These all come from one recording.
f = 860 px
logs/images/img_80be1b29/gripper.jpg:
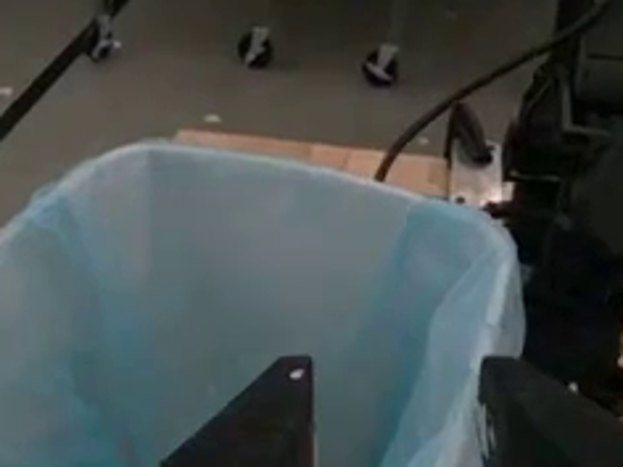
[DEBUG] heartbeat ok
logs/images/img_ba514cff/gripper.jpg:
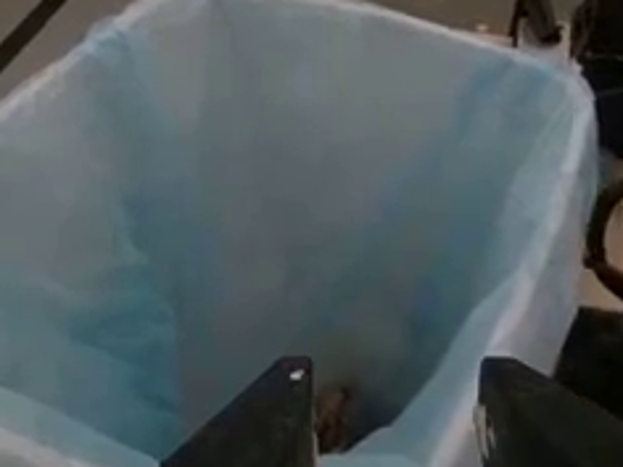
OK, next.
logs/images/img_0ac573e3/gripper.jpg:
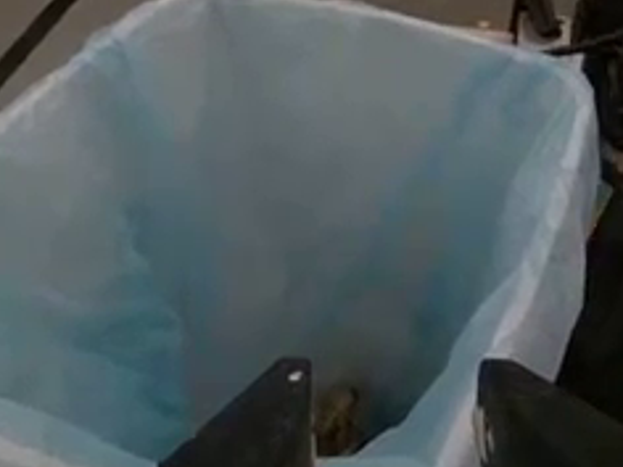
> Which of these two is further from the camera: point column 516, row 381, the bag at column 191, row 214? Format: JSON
{"value": "bag at column 191, row 214"}
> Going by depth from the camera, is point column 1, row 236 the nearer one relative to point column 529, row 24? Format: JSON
{"value": true}
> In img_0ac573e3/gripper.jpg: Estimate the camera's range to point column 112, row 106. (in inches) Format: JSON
{"value_in": 12.7}
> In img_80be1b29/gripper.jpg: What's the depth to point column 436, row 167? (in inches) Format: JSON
{"value_in": 36.1}
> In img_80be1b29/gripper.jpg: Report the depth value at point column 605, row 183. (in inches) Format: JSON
{"value_in": 16.6}
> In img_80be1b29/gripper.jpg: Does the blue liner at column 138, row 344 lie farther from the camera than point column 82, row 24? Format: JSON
{"value": false}
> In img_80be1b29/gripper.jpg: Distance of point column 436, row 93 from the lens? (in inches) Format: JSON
{"value_in": 114.1}
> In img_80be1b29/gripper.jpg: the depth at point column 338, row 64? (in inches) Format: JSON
{"value_in": 121.5}
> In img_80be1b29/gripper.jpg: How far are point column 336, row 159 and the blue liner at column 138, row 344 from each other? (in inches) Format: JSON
{"value_in": 22.8}
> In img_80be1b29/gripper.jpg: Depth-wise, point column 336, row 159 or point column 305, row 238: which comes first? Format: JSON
{"value": "point column 305, row 238"}
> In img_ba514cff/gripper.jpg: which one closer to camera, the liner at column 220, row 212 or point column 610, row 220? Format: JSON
{"value": "liner at column 220, row 212"}
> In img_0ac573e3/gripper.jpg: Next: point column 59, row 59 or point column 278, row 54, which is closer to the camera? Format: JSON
{"value": "point column 278, row 54"}
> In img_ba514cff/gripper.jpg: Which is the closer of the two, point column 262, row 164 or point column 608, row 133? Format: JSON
{"value": "point column 262, row 164"}
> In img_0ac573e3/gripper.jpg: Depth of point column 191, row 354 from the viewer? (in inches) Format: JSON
{"value_in": 15.0}
